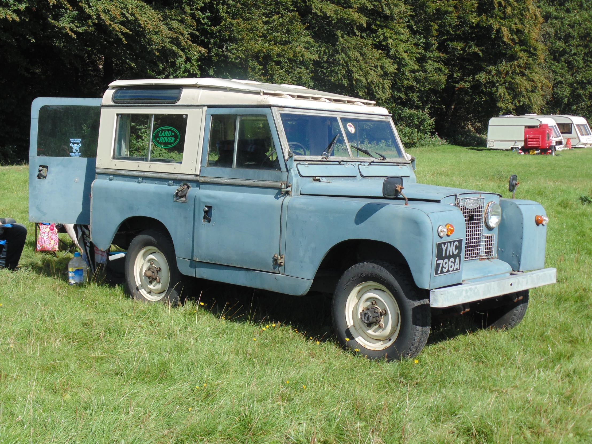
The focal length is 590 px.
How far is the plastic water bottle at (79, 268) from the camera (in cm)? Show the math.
Opposite edges: (77, 251), (77, 284)
True span ~ 38.6 cm
Span in pixels = 284 - 251 = 33 px
Distance = focal length * true span / span in pixels = 590 * 38.6 / 33 = 690.1 cm
